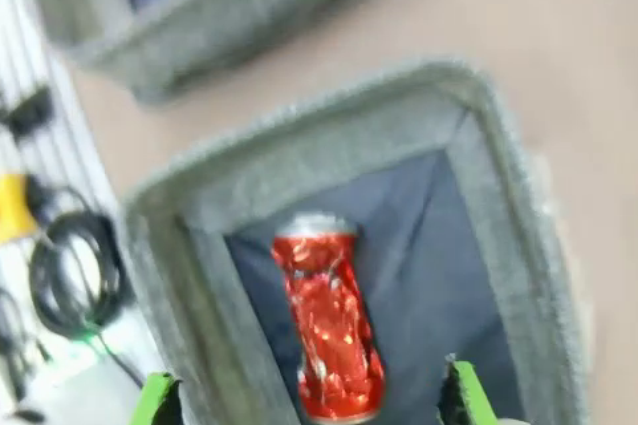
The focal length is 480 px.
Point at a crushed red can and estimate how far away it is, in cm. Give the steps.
Pixel: (341, 372)
Edge pixels: (296, 325), (365, 311)
Apparent size = sqrt((365 - 296)^2 + (325 - 311)^2) = 70 px
Actual size: about 4.4 cm
Depth = focal length * actual size / apparent size = 480 * 4.4 / 70 = 30.2 cm
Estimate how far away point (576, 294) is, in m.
0.283
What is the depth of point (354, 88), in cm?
21.7
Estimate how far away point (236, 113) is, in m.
0.323
